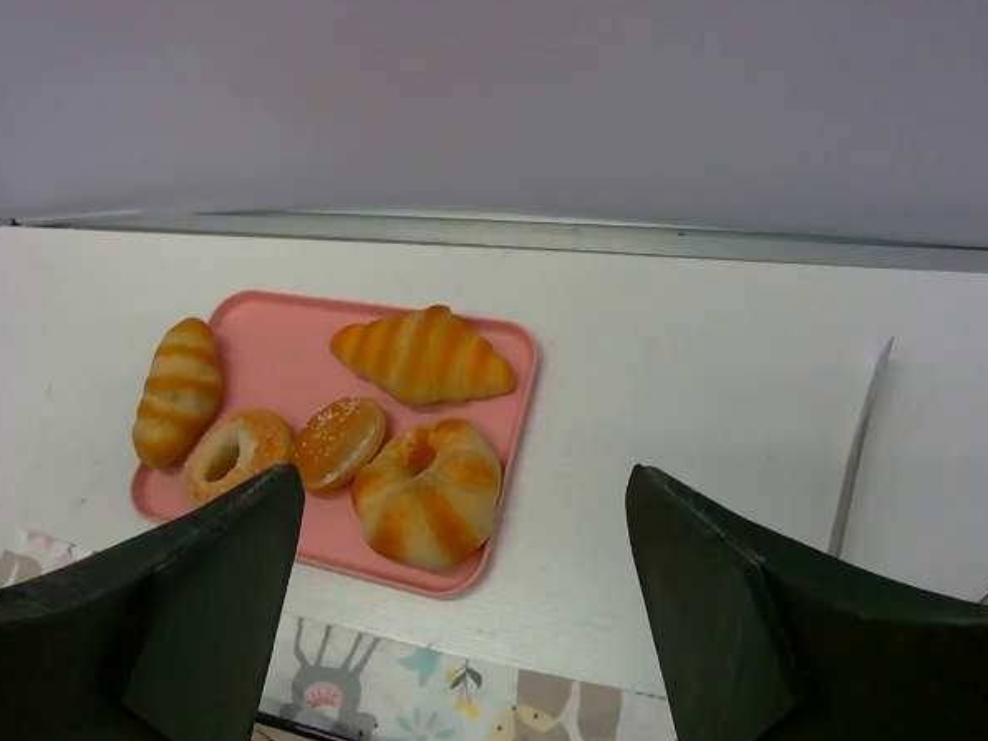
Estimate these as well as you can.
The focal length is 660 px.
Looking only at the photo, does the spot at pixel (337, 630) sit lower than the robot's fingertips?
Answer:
Yes.
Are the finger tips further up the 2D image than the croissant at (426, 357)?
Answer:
No.
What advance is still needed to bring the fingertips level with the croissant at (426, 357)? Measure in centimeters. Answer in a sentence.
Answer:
The approach depth from the fingertips to the croissant at (426, 357) is about 25.3 cm.
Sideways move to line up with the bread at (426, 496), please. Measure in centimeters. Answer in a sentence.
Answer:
Lining my fingers up with the bread at (426, 496) takes a sideways move of 2.3 cm left.
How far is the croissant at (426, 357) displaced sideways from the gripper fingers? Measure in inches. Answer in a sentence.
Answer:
The left/right gap between the gripper fingers and the croissant at (426, 357) measures 1.0 in left.
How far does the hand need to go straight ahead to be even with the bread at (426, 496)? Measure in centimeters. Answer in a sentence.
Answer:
The gripper's remaining advance to be level with the bread at (426, 496) is 14.5 cm.
